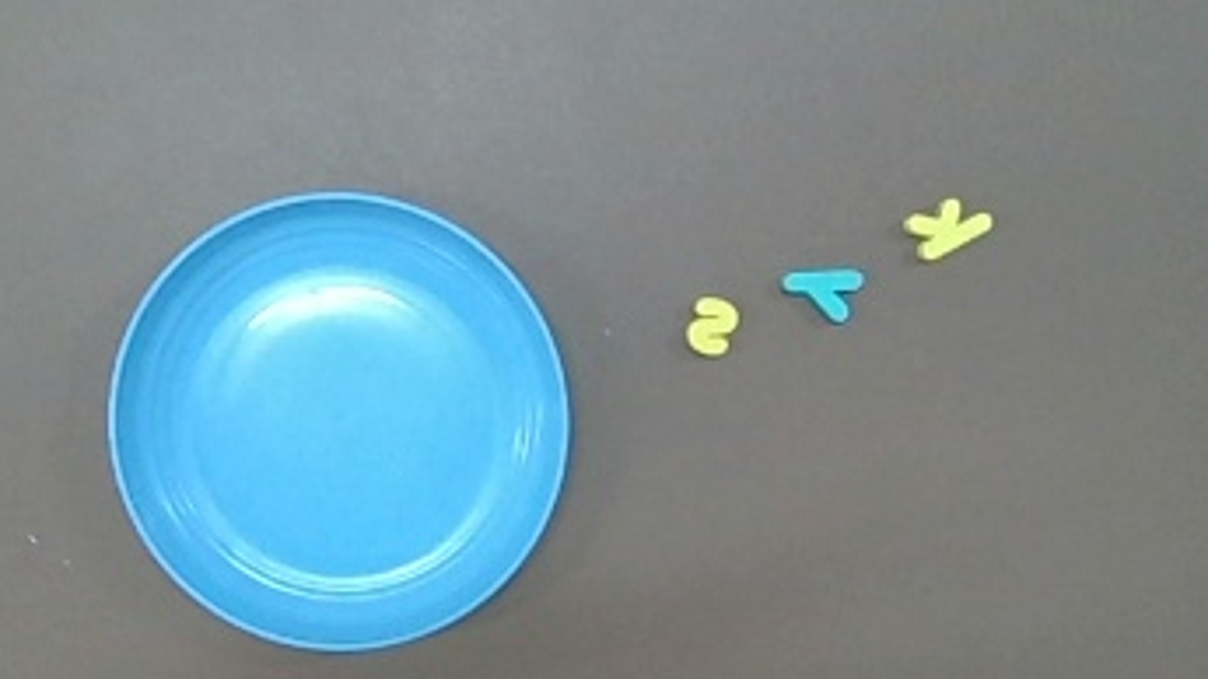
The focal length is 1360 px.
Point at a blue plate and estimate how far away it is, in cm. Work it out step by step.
Pixel: (337, 421)
Edges: (110, 421), (572, 421)
Span in pixels = 572 − 110 = 462 px
Real span ≈ 19.9 cm
Distance = focal length × real span ÷ span in pixels = 1360 × 19.9 ÷ 462 = 58.6 cm
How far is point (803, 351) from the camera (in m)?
0.61
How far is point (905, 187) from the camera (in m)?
0.60
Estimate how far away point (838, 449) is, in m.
0.61
